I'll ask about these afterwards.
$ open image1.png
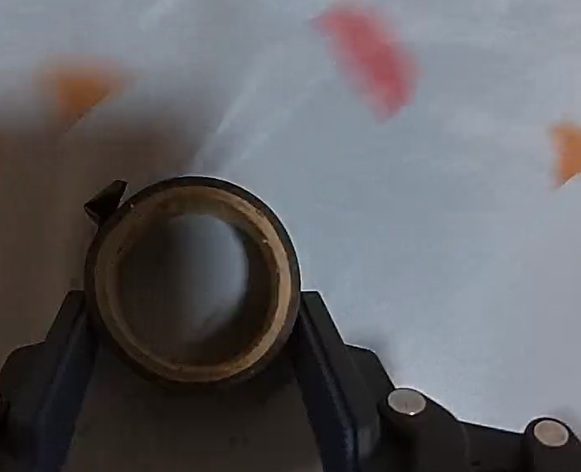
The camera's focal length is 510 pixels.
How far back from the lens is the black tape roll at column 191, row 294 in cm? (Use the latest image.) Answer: 12.7 centimetres
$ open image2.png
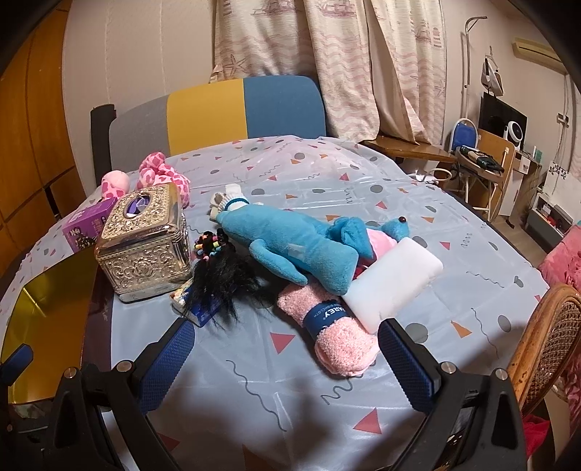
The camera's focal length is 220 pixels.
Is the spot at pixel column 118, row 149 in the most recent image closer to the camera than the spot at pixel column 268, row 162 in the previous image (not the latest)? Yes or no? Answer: No
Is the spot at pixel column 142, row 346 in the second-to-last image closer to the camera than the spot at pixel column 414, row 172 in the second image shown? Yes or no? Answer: Yes
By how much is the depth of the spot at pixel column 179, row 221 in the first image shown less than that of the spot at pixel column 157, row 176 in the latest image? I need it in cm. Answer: 27.0 centimetres
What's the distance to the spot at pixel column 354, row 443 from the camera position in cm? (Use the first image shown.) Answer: 7.7 centimetres
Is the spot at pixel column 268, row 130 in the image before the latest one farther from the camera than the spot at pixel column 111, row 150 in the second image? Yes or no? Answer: No
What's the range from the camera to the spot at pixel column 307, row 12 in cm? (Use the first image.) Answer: 14.7 centimetres
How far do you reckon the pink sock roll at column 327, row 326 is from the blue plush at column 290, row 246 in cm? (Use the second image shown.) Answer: 9.0 centimetres
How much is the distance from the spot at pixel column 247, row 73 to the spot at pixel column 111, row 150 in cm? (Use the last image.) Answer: 82.4 centimetres
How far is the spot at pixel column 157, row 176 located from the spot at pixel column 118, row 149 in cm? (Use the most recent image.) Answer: 81.3 centimetres
